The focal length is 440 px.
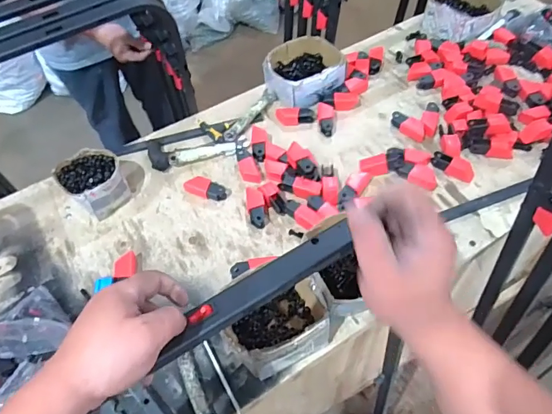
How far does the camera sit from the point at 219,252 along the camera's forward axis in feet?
2.695

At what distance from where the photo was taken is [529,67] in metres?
1.184

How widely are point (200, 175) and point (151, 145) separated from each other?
0.142 meters

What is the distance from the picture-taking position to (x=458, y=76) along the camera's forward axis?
1.092 metres

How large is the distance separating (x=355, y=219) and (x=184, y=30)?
8.819 ft

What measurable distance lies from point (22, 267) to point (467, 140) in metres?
0.954

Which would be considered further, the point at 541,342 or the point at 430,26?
the point at 430,26

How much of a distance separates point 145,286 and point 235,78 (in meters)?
2.474

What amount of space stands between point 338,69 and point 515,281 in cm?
60.7

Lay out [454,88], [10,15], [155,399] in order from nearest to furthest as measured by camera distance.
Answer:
[155,399] < [10,15] < [454,88]

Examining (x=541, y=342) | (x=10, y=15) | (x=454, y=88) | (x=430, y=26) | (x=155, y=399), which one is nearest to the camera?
(x=155, y=399)

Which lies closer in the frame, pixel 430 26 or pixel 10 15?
pixel 10 15

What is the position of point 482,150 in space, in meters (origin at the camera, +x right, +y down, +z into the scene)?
(0.450, -0.124, 0.960)

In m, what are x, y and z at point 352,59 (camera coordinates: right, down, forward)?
(0.202, -0.390, 1.152)

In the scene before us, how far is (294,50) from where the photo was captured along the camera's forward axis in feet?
3.647

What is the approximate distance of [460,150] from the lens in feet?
3.113

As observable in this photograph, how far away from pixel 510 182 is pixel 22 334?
3.154 feet

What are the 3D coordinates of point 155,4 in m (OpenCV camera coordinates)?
(-0.234, -0.392, 0.831)

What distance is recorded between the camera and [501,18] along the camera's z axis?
1260mm

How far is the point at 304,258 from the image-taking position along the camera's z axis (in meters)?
0.445

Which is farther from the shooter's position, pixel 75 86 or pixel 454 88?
pixel 75 86

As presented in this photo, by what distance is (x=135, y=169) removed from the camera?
94.9 centimetres

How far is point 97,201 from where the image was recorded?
2.738ft
